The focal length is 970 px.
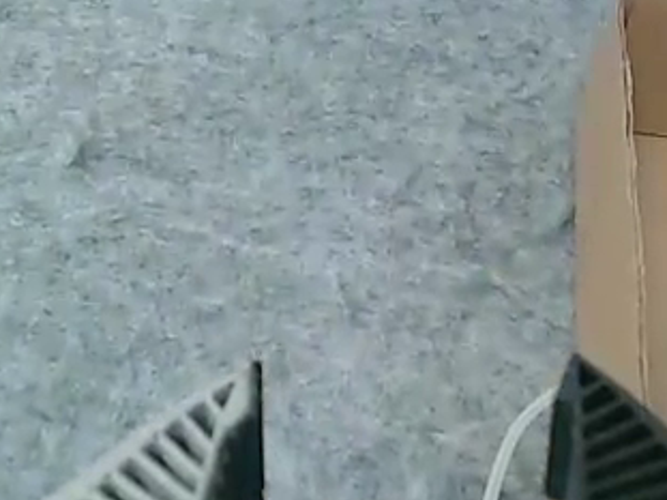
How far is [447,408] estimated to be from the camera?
0.227 metres

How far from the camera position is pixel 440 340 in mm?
239

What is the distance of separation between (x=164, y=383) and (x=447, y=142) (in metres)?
0.109

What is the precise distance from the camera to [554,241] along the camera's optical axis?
26.1cm

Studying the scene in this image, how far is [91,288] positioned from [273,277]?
0.045 meters

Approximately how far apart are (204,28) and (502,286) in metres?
0.124

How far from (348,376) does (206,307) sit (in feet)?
0.130

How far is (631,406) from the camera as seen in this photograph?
119 mm

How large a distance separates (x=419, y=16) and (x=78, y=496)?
0.779 feet

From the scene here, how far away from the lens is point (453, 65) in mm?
299

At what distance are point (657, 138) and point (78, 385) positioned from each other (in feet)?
0.586

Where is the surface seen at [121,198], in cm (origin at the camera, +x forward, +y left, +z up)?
(26.0, 5.6, 1.4)

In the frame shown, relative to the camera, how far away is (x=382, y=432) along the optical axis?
22.3 centimetres

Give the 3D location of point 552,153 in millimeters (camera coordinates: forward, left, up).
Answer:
(280, -64, 28)

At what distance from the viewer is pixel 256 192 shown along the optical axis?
0.264 m

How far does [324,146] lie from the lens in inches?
10.82

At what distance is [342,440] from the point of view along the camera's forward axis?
0.220 m

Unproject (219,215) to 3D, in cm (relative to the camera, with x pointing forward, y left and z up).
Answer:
(25.9, 3.0, 0.9)
